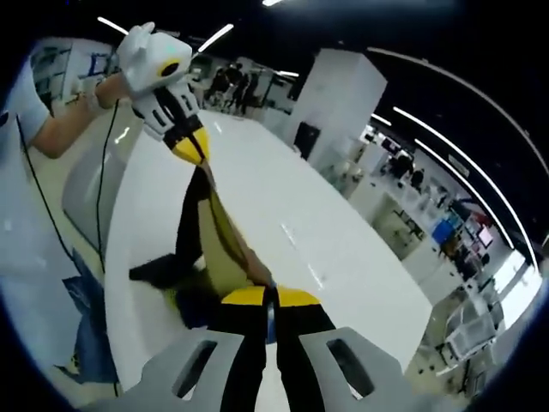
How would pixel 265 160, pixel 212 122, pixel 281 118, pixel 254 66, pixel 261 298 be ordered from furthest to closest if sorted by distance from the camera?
pixel 254 66 → pixel 281 118 → pixel 212 122 → pixel 265 160 → pixel 261 298

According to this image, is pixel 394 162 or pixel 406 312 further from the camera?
pixel 394 162

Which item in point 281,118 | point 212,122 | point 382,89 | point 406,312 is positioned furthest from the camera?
point 382,89

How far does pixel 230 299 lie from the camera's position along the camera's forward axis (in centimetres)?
8.8

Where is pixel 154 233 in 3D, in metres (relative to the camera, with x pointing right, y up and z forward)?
(-0.319, -0.073, 0.423)

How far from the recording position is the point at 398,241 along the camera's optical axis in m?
2.670

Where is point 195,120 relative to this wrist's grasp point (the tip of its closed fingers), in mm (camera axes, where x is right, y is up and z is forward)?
(-112, 169, 78)

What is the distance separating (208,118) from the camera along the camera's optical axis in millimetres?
1475

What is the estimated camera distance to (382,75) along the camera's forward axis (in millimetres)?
2253

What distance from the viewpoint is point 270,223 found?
2.128 feet

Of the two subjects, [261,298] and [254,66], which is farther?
[254,66]

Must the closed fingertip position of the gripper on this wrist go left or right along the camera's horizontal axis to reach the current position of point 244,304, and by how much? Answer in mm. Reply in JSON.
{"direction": "left", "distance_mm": 25}

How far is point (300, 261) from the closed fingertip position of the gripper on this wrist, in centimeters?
45.3

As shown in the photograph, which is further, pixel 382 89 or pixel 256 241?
pixel 382 89

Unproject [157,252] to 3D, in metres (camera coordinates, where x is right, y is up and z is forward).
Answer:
(-0.286, -0.116, 0.384)

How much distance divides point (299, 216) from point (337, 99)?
2715 mm

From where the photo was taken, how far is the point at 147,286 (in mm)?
308

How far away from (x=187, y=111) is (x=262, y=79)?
6.016 metres

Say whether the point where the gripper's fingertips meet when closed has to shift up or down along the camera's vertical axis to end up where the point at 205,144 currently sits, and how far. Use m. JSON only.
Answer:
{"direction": "up", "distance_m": 0.138}

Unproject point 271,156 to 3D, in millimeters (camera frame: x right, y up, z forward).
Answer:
(2, 338, 1203)

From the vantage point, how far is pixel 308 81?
2.873m

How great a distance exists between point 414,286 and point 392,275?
199mm

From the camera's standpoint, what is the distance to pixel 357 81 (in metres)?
2.258

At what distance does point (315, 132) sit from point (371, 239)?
2306 mm

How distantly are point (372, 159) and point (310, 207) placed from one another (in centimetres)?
188.7

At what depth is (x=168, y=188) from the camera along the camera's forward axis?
581 mm

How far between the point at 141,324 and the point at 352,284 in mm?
624
